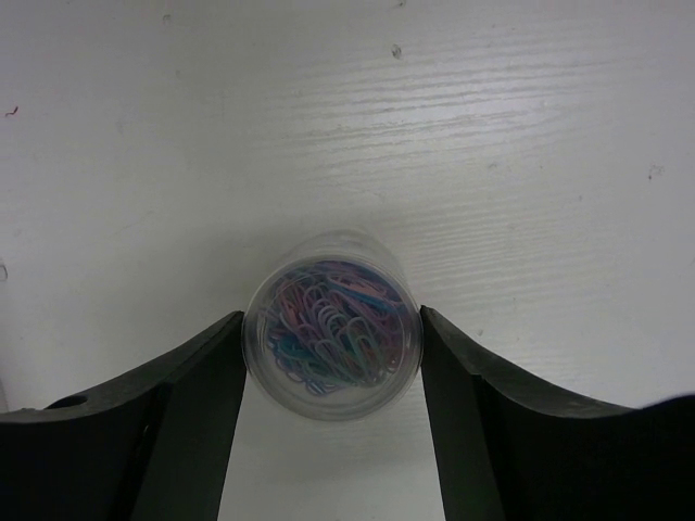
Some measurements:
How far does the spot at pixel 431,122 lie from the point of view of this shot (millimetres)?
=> 172 millimetres
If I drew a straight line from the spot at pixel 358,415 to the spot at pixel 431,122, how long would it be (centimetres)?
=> 11.6 centimetres
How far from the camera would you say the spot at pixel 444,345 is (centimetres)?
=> 10.5 centimetres
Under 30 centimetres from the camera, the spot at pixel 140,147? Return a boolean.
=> true
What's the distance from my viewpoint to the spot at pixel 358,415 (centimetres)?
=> 15.0 centimetres
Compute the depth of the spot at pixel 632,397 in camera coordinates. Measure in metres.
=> 0.192 metres
